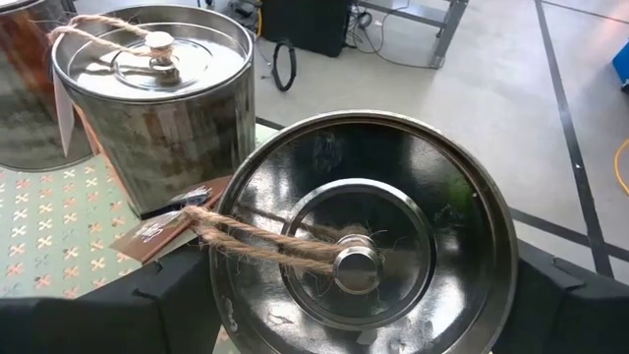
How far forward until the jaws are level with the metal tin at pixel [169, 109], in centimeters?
1.7 cm

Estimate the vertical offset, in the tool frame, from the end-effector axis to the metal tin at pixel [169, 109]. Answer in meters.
Up by 0.040 m

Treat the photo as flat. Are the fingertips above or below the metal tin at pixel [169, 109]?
Below

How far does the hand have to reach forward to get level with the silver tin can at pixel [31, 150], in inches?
2.9 in

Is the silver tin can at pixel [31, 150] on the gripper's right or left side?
Left

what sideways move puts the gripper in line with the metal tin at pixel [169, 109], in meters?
Left by 0.060 m

